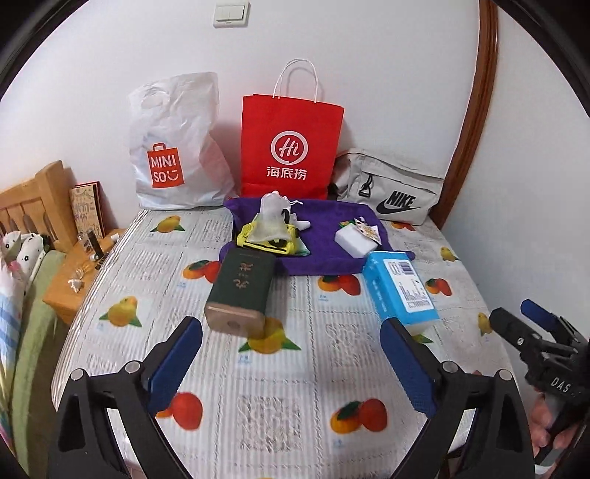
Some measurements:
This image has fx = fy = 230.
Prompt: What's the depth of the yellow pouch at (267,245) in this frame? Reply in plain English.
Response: Seen from the camera, the yellow pouch at (267,245) lies at a depth of 40.0 centimeters.

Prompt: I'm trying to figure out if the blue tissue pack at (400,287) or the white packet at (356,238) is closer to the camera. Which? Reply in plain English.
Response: Between the blue tissue pack at (400,287) and the white packet at (356,238), the one more in the foreground is the blue tissue pack.

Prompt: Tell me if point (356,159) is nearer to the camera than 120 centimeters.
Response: yes

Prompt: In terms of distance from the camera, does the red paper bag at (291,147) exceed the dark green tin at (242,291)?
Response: yes

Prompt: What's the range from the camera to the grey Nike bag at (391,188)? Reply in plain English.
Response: The distance between the lens and the grey Nike bag at (391,188) is 54.3 centimeters.

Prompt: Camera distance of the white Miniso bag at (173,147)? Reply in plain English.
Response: The white Miniso bag at (173,147) lies at roughly 37.5 centimeters from the camera.

